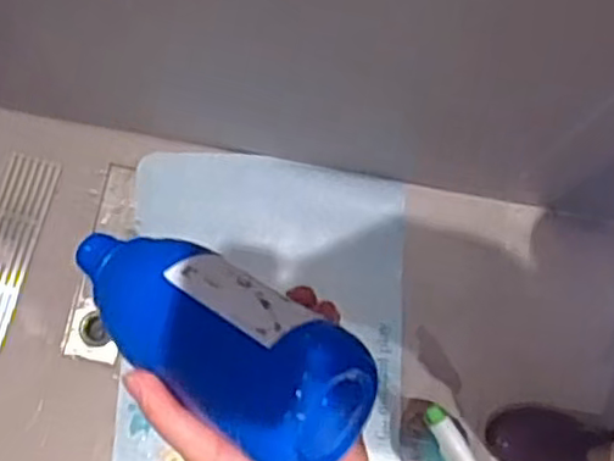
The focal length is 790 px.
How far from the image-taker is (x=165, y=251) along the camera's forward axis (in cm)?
41.3

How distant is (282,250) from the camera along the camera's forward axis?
3.882ft

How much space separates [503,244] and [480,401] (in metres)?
0.23

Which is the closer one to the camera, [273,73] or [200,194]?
[273,73]

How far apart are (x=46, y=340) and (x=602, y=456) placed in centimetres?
80.5

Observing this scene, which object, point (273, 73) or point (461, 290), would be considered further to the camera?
point (461, 290)

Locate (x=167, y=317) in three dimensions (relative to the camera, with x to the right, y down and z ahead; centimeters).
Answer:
(-6.8, 4.2, 38.3)

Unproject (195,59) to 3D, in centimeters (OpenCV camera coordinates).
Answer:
(-12.2, -18.7, 86.1)

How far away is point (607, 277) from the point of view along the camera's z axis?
1196 mm

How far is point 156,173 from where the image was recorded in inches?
47.64

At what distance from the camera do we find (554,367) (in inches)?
46.36

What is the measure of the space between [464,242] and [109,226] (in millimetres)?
540

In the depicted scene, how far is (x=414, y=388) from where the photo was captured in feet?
3.80

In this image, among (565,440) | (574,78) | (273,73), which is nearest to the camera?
(574,78)

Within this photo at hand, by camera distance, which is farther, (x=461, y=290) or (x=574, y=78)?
(x=461, y=290)

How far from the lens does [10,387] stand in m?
1.17

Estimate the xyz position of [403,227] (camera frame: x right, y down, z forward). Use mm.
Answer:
(143, -5, 1179)

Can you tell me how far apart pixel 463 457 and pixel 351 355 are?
0.61 meters

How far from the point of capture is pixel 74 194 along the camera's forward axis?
1220 mm

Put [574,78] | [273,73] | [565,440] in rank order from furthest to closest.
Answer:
[565,440], [273,73], [574,78]

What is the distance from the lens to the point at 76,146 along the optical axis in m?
1.22

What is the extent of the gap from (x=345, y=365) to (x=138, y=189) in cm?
90.5

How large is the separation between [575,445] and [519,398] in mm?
97
